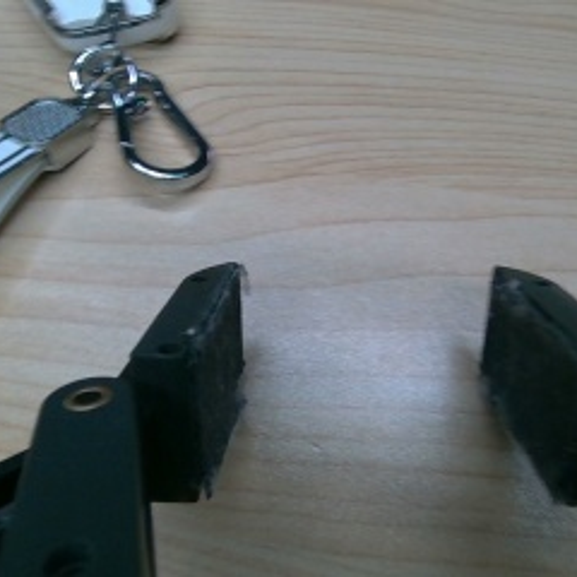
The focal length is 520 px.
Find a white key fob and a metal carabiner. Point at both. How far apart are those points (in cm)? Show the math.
White key fob: at (82, 22), depth ~ 14.8 cm
Metal carabiner: at (179, 179), depth ~ 12.8 cm
Offset across the image ~ 5.9 cm
Depth offset = 14.8 - 12.8 = 2.0 cm
Distance = sqrt(offset across the image**2 + depth offset**2) = sqrt(5.9**2 + 2.0**2) = 6.2 cm
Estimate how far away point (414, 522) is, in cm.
9.5
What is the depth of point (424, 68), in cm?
15.6
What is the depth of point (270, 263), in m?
0.12
